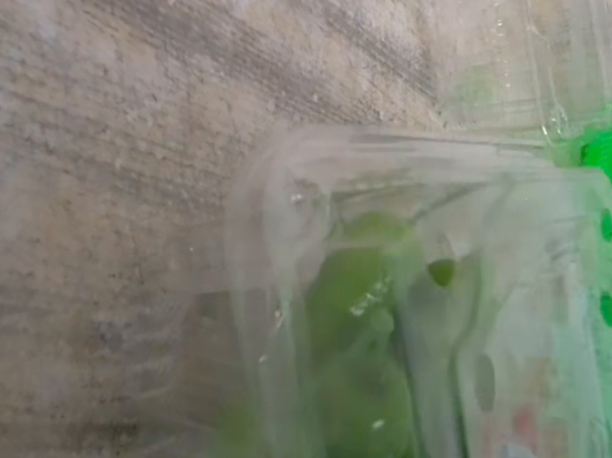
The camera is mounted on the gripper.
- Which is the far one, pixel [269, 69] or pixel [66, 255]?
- Pixel [269, 69].
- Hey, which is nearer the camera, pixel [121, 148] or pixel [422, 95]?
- Pixel [121, 148].
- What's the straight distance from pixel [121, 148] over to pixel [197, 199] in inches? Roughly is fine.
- 1 inch.
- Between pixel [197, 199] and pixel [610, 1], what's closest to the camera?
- Pixel [197, 199].
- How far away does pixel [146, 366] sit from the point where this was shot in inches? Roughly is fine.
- 6 inches.
